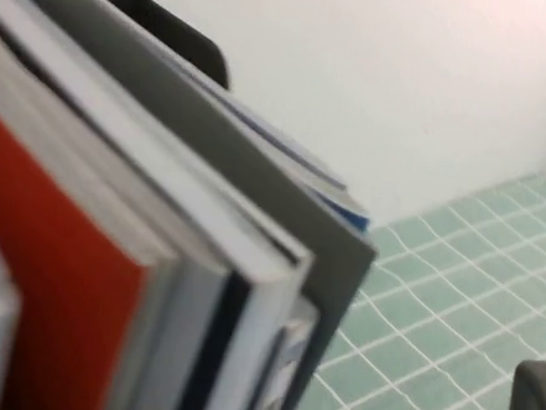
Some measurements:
A string stretched from the point at (221, 36) to the point at (541, 208) would measure 0.60 m.
In the real scene, the point at (545, 157) and the point at (328, 83) are separated by 0.50 m, point to point.
Depth-wise, of the point at (358, 332) and the point at (221, 36), the nearer is the point at (221, 36).
From the viewpoint, the point at (541, 208) is farther than the point at (441, 382) by approximately 0.34 m.
The straight-line distance between the point at (441, 382) and the point at (412, 361) is 0.03 m.
